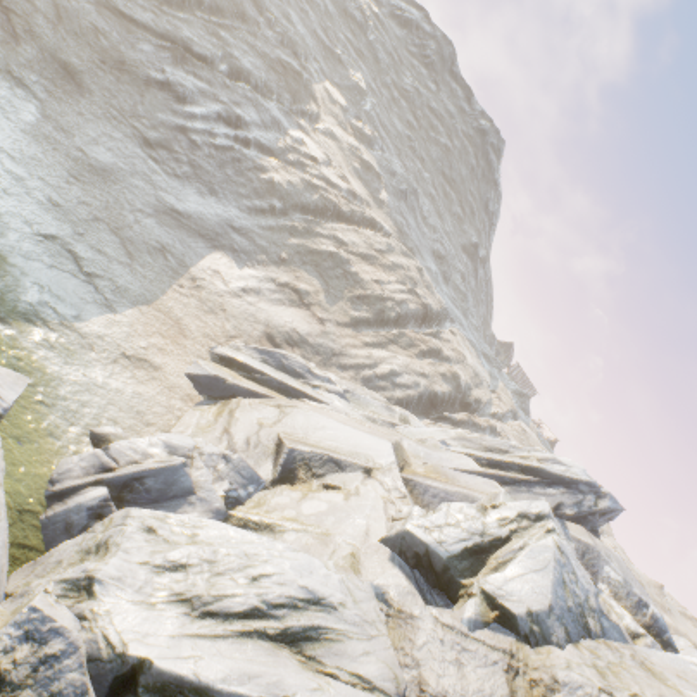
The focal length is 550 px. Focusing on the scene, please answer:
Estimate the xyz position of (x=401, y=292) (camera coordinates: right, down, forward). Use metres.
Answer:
(4.12, -4.34, 41.01)

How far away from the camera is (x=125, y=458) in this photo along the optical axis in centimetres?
1468

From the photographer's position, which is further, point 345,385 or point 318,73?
point 318,73

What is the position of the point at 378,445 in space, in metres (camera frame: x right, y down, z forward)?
(1.20, 3.39, 20.19)

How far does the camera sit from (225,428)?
19.1m

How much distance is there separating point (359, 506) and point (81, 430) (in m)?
7.61

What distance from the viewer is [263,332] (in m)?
27.0

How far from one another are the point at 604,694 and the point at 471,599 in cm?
313

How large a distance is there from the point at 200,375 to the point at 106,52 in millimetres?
18460

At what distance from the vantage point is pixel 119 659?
8.53 m

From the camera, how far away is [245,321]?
26.5 metres

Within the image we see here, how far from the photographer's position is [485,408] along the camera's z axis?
45835 millimetres

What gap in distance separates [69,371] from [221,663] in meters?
10.1

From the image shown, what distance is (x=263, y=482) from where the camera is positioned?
1620 centimetres

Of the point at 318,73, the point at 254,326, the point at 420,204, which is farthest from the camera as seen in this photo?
the point at 420,204

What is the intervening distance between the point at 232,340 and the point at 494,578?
15.2 metres

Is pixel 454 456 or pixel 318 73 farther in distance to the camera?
pixel 318 73

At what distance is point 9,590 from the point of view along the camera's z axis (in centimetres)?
1058

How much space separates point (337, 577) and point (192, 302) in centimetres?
1499

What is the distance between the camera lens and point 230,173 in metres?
32.1

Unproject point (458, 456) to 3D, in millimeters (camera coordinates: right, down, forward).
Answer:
(4452, 4182, 22030)

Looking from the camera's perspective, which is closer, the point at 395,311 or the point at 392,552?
the point at 392,552

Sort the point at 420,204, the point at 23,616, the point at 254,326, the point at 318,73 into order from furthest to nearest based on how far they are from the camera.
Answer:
1. the point at 420,204
2. the point at 318,73
3. the point at 254,326
4. the point at 23,616
